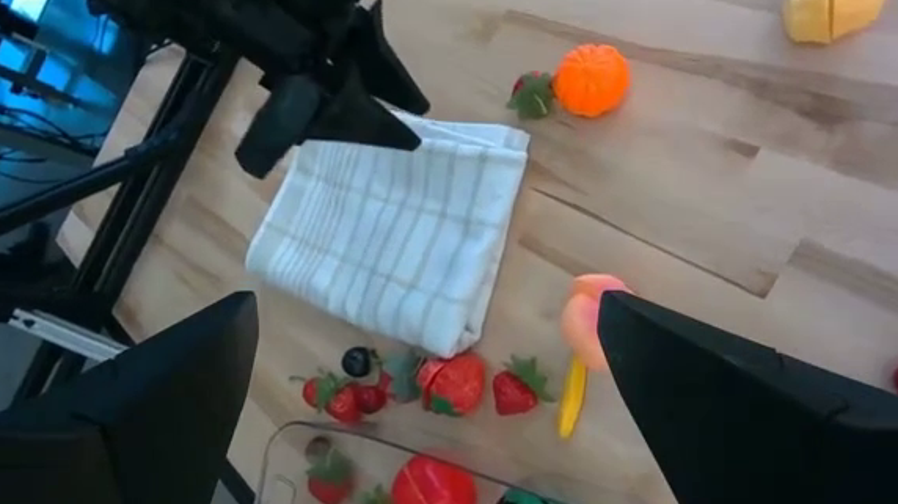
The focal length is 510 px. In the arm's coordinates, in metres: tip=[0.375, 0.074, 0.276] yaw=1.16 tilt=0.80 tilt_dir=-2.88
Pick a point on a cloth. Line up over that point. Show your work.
Cloth: pixel (377, 242)
Where the gripper would land: (637, 335)
Gap right in the picture ≈ -0.189 m
Gap up in the picture ≈ 0.079 m
Picture right, in the arm's axes = (cos(yaw), sin(yaw)) = (cos(1.16), sin(1.16)) = (0.399, 0.917)
Picture up, in the arm's axes = (-sin(yaw), cos(yaw)) = (-0.917, 0.399)
Move = gap right * picture right + gap up * picture up = -0.189 * (0.399, 0.917) + 0.079 * (-0.917, 0.399) = (-0.148, -0.142) m
Target = tip + move = (0.375, 0.074) + (-0.148, -0.142) = (0.227, -0.068) m
Distance to move = sqrt((-0.148)^2 + (-0.142)^2) = 0.205 m
Already lined up (within 0.02 m)? 0.205 >= 0.02, so no
